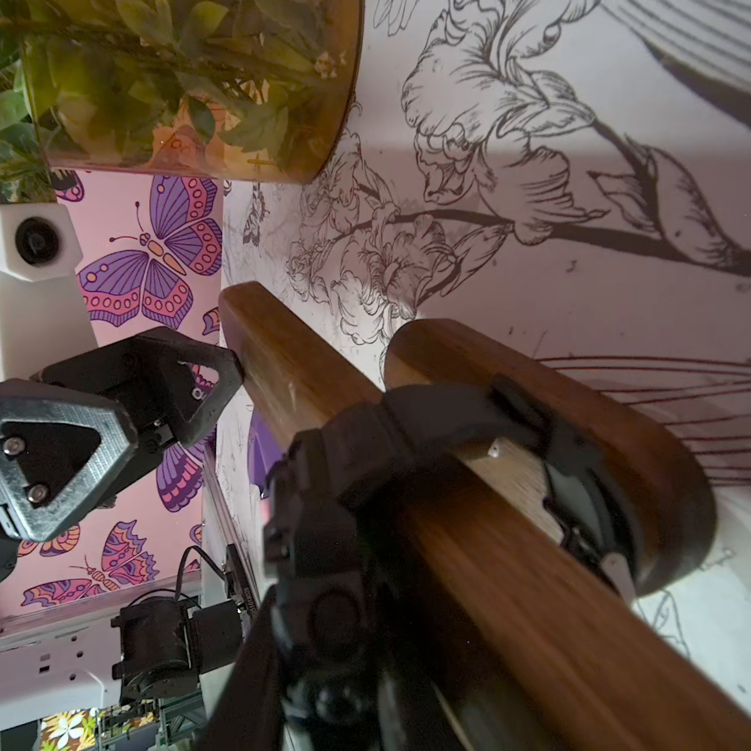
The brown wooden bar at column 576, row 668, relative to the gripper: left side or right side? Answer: right
